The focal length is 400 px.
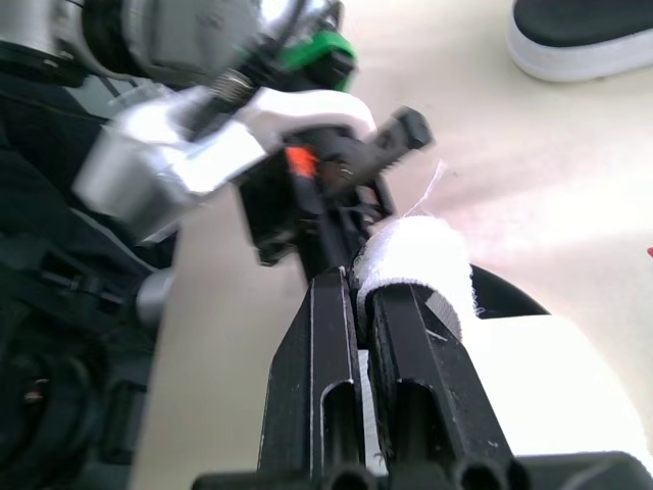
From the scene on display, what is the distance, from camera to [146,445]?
20.8 centimetres

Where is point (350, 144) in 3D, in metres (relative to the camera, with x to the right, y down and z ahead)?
(0.008, -0.040, 0.147)

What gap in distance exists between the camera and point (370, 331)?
0.079 meters

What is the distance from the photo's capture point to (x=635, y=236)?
0.200 meters

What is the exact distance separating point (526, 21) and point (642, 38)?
6.4cm

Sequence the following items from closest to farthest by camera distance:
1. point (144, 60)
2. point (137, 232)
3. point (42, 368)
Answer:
point (137, 232) → point (144, 60) → point (42, 368)

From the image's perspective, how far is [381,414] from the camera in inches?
2.61

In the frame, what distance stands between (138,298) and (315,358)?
37.1 cm

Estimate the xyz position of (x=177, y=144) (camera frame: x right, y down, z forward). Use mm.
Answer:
(-44, -31, 114)

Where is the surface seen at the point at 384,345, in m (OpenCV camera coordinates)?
(0.010, 0.016, 0.067)

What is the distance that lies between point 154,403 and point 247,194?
143mm

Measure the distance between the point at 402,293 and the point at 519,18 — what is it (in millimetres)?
263

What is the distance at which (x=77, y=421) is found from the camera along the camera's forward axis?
27.4 centimetres

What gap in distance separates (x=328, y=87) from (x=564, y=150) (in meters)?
0.161

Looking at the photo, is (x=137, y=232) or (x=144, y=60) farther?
(x=144, y=60)

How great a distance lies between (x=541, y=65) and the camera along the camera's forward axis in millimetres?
255

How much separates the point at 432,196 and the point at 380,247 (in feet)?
0.537

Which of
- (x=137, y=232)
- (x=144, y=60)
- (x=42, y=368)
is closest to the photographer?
(x=137, y=232)

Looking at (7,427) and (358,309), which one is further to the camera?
(7,427)

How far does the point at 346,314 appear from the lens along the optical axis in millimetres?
73

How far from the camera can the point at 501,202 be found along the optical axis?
0.229m

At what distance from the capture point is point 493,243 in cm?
21.7

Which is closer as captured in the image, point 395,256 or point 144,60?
point 395,256
